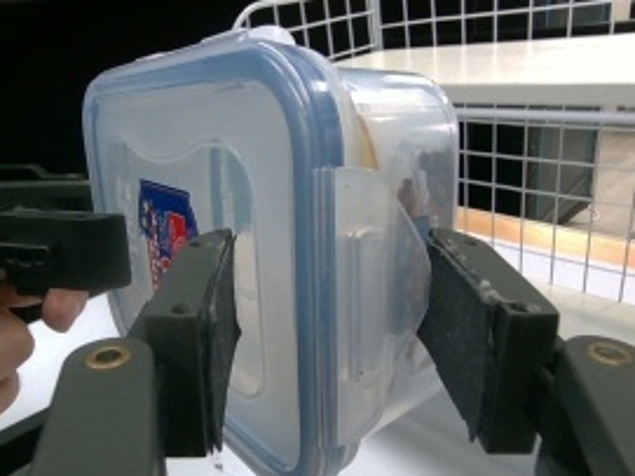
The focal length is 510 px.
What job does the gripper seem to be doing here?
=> It seems to be gripping a plastic container to pick it up or move it.
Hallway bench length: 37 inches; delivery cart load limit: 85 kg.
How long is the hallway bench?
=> 37 inches
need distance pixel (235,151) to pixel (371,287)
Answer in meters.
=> 0.038 meters
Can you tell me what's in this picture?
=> A clear plastic container with a blue-edged lid is held between dark gripper jaws, with white wire mesh and a pale shelf behind it and someone's fingers at the left edge.
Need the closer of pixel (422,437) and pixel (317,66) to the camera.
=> pixel (317,66)
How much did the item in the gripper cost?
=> I can't tell its price from the photo.
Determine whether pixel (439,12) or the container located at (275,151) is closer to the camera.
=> the container located at (275,151)
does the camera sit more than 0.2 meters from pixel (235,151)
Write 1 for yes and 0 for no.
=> 0
